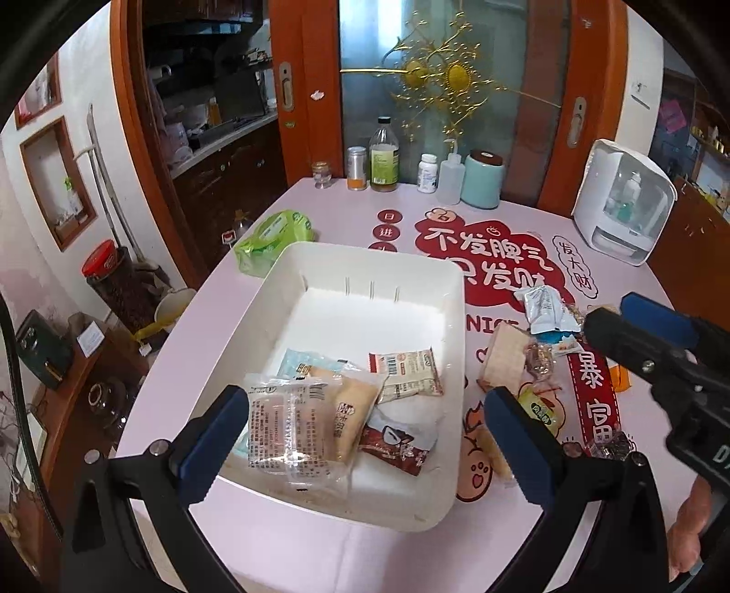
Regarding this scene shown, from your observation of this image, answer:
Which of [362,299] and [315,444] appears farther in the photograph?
[362,299]

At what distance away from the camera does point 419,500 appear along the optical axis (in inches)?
9.37

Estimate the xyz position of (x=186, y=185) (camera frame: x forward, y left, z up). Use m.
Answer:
(1.066, 0.857, 0.598)

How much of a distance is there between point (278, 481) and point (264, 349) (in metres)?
0.17

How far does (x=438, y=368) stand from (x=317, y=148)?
0.68 meters

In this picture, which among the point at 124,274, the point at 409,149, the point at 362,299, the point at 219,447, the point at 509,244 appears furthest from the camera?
the point at 124,274

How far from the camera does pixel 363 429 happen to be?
11.28 inches

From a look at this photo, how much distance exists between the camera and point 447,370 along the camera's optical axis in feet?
1.01

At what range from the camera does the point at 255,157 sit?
1.59m

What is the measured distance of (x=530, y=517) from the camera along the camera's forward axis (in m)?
0.21

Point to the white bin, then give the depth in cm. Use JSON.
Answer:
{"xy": [320, 269], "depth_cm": 41.1}

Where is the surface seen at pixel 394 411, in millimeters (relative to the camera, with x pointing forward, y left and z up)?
(301, -36, -116)

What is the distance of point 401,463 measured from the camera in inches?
10.24

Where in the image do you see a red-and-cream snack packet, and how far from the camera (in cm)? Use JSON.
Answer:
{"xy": [406, 374], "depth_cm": 32.5}

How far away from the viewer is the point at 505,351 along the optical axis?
0.35 m

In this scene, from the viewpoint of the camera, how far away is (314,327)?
1.287ft

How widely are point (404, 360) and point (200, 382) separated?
0.28 meters

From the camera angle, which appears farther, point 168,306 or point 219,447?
point 168,306

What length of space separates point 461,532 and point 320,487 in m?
0.16
